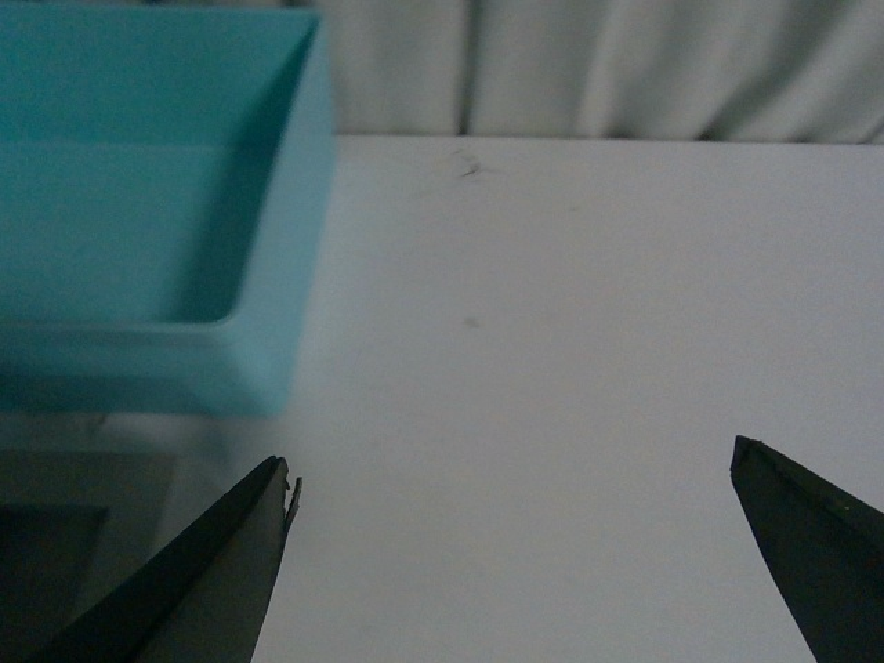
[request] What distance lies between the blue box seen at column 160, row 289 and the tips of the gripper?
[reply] 31.7 centimeters
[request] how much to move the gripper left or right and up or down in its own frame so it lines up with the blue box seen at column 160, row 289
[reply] left 18.9 centimeters / down 7.9 centimeters
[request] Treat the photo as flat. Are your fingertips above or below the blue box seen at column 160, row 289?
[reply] below
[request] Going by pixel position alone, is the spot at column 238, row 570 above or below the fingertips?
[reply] below
